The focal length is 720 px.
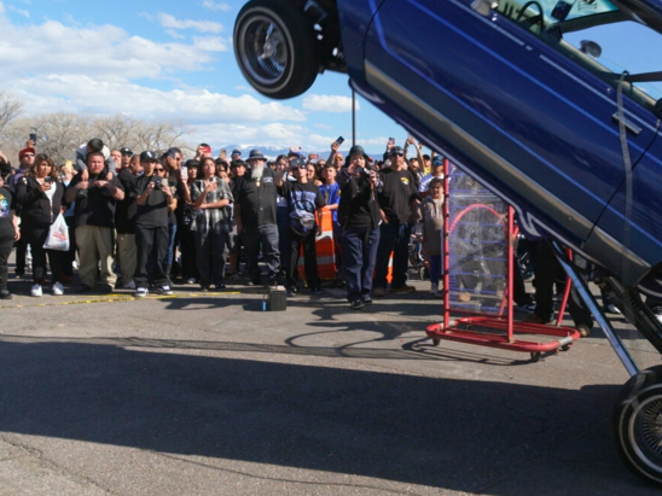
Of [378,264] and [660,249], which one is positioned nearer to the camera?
[660,249]

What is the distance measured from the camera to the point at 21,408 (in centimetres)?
516

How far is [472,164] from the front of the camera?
4.15 meters

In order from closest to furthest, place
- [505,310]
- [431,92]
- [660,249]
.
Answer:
[660,249]
[431,92]
[505,310]

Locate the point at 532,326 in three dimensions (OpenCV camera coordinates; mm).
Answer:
(1910, 743, 6657)

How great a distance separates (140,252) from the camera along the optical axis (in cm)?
1049

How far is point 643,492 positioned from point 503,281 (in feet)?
11.7

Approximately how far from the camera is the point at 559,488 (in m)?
3.52

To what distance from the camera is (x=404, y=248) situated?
10698 mm

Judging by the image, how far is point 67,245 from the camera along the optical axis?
10.5 meters

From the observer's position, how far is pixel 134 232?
1052 cm

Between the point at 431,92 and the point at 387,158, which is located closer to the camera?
the point at 431,92

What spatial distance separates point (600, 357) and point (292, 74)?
3.64 meters

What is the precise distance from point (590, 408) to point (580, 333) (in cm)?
239

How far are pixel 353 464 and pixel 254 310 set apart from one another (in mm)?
5124

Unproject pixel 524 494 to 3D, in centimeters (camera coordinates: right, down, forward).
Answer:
(96, 122, 348)

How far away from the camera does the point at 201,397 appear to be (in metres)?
5.27

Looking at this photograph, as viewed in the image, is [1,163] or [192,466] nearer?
[192,466]

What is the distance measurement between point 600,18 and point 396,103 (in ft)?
4.48

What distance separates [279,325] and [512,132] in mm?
4626

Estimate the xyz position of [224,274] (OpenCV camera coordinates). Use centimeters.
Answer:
(-157, 40, 1126)

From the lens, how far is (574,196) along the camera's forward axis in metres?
3.76

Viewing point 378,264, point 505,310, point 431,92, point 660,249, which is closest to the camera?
point 660,249
